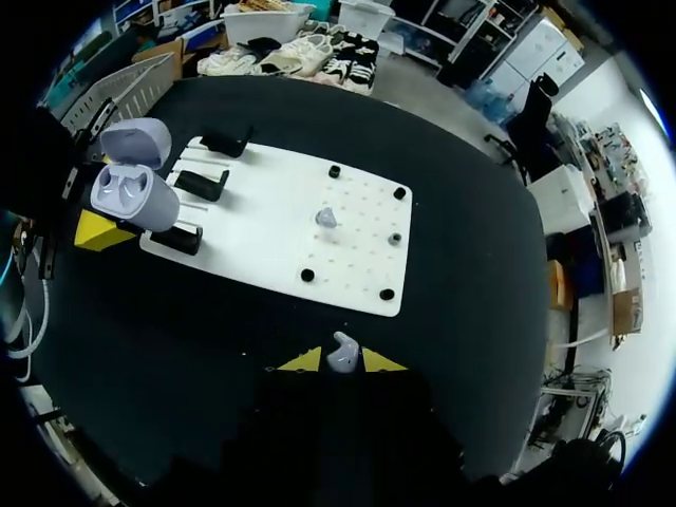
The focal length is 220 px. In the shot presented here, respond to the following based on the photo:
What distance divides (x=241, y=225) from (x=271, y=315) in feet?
0.308

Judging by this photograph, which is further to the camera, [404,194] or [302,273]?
[404,194]

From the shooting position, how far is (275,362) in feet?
0.629

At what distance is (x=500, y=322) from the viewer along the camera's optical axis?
0.266m

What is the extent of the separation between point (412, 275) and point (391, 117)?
0.261m

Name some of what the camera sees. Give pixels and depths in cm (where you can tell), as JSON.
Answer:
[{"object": "open case", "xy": [131, 198]}, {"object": "board", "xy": [264, 227], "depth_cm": 21.0}, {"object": "lavender earbud", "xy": [340, 351]}]

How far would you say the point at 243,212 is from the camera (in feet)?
0.681

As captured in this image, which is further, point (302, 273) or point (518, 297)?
point (518, 297)

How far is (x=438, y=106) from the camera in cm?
161.5

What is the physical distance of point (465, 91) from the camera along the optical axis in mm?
1926

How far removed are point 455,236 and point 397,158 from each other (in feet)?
0.438

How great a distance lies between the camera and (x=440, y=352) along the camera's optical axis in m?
0.233

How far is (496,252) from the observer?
29.1 centimetres

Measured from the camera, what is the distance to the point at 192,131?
0.220 m

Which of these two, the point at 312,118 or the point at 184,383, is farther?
the point at 312,118

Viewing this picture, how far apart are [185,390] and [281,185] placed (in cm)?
24.5

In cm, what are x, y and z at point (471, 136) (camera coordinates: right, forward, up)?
(123.3, 161.3, 123.2)

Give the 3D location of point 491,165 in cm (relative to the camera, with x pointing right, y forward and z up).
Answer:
(30.5, 34.9, 20.5)
